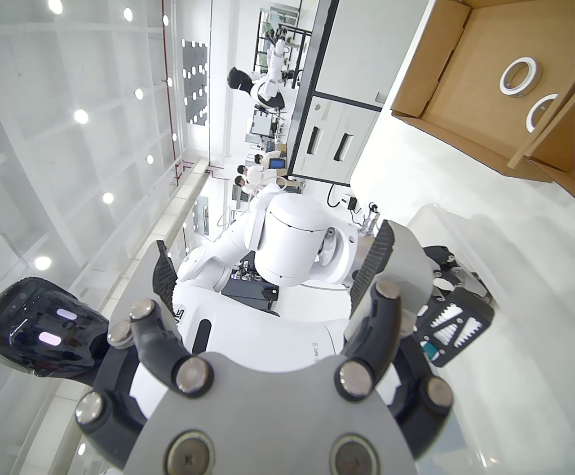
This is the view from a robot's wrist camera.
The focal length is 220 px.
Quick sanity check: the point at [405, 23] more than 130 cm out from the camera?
No
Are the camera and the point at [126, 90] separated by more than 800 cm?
No
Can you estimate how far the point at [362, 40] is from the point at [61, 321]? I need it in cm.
It's about 112.6 cm.
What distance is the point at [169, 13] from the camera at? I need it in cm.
I'd say 491.4 cm.
